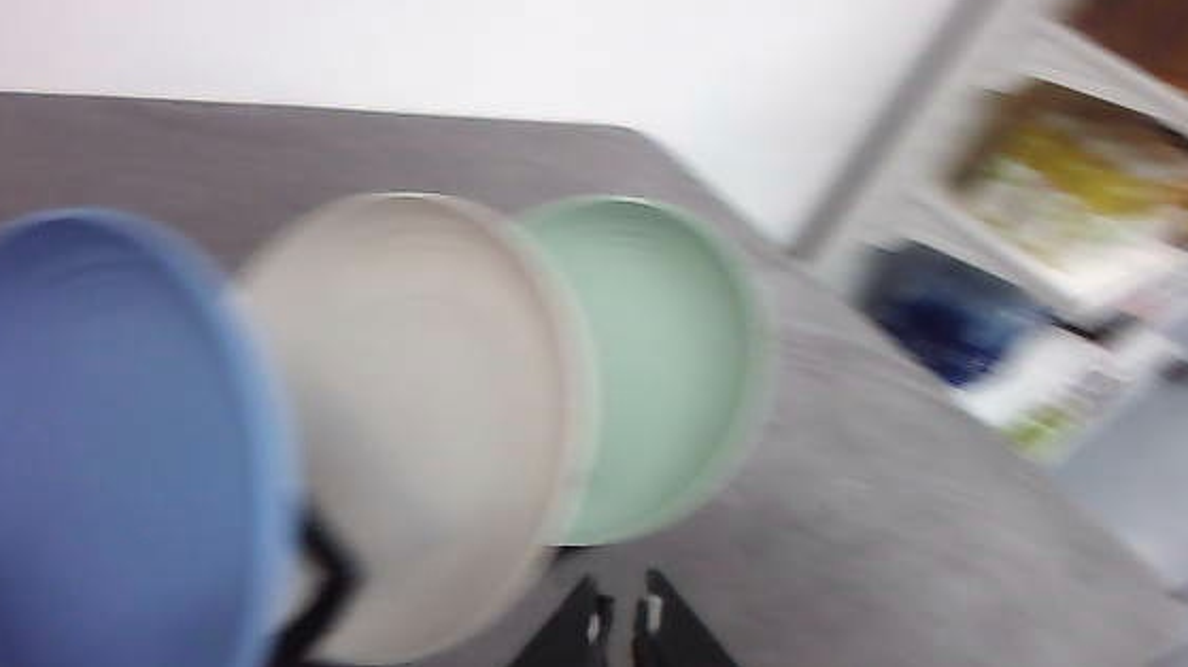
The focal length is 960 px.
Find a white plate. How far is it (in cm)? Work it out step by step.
Pixel: (411, 315)
Endpoints: (386, 196), (474, 631)
Size in pixels = √((474 − 386)² + (631 − 196)²) = 444 px
True size ≈ 19.4 cm
Depth = focal length × true size / size in pixels = 960 × 19.4 / 444 = 41.9 cm
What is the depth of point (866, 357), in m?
0.97
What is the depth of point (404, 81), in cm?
89.9
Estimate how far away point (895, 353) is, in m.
1.02
